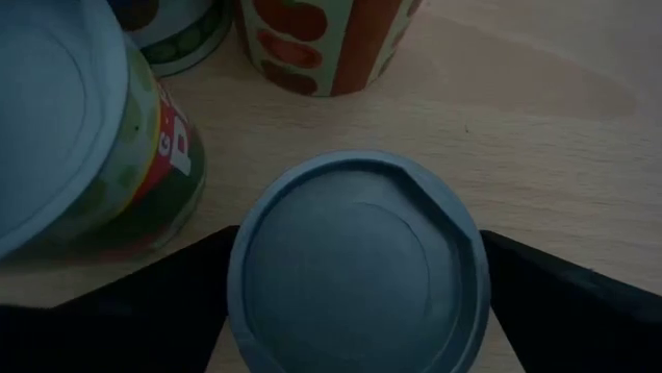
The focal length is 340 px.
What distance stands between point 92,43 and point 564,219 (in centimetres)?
15.2

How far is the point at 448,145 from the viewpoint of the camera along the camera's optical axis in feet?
0.413

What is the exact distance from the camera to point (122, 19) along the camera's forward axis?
90mm

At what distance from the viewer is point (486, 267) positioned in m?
0.090

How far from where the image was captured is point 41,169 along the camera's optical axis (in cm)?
6.2

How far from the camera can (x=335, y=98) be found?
12.5 centimetres

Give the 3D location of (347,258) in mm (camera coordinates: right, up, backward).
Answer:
(4, -19, -89)

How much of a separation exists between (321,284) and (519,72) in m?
0.117

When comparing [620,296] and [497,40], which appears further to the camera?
[497,40]

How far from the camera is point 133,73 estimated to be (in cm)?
6.4

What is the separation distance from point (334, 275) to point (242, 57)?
8.6cm

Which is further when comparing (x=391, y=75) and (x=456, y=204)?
(x=391, y=75)

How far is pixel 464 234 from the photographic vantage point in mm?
90

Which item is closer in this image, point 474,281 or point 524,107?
point 474,281

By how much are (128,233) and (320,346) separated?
55 mm

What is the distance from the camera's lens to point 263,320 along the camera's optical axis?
0.277 feet

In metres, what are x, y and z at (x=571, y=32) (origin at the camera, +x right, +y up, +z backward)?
(0.103, 0.065, -0.142)
